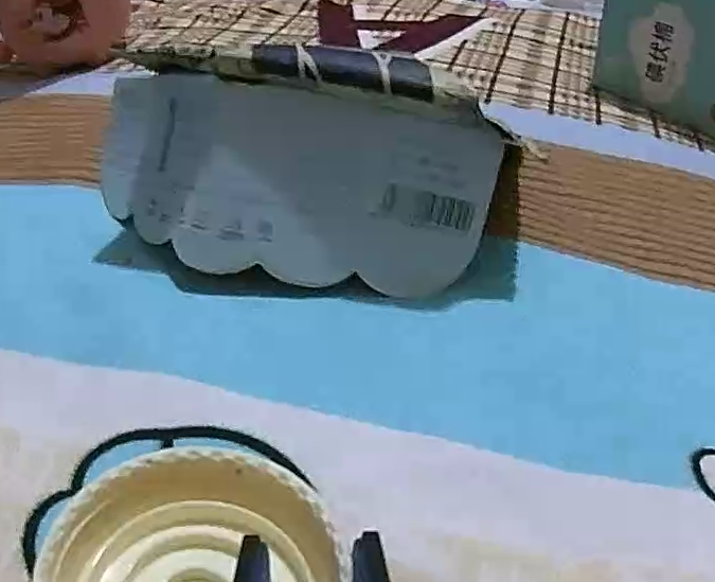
Looking at the point at (236, 200) and the point at (584, 481), the camera sits closer to the point at (584, 481).
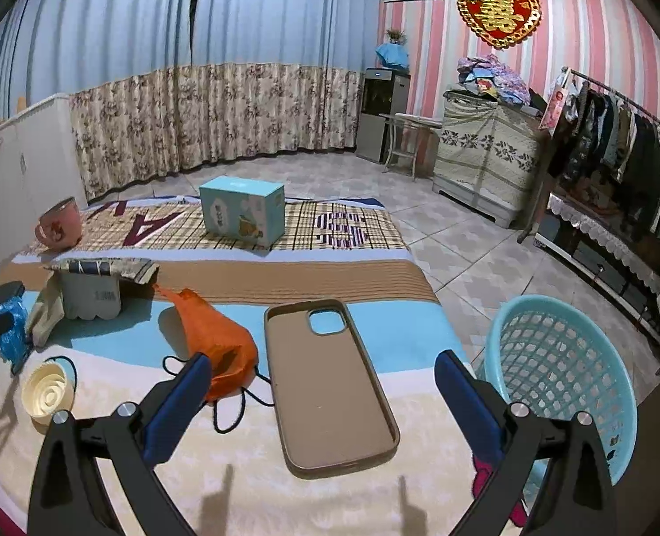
Looking at the point at (318, 57) and the point at (376, 238), the camera sits closer to the point at (376, 238).
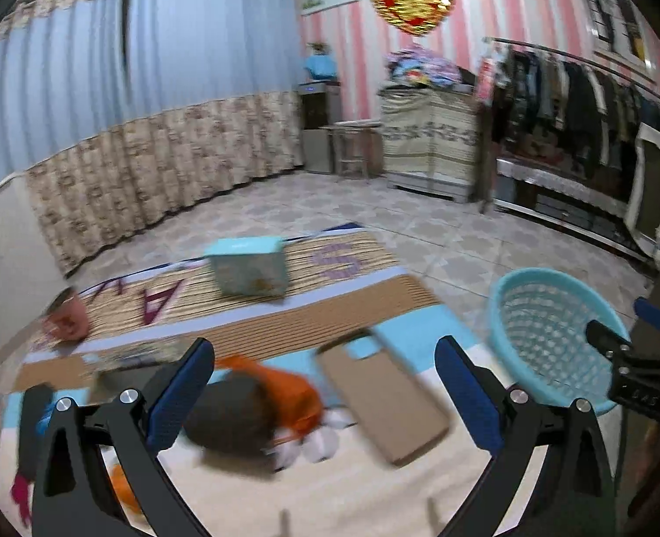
Looking at the point at (351, 273) and the point at (420, 97), the camera sits closer to the point at (351, 273).
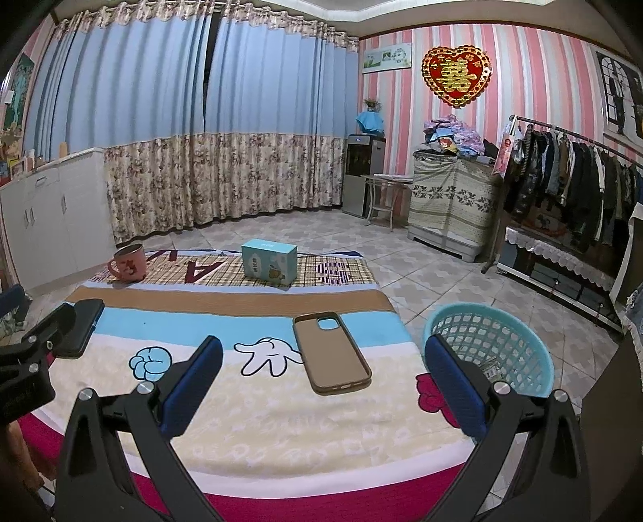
Looking at the point at (110, 241) and the point at (378, 363), the camera sits closer to the point at (378, 363).
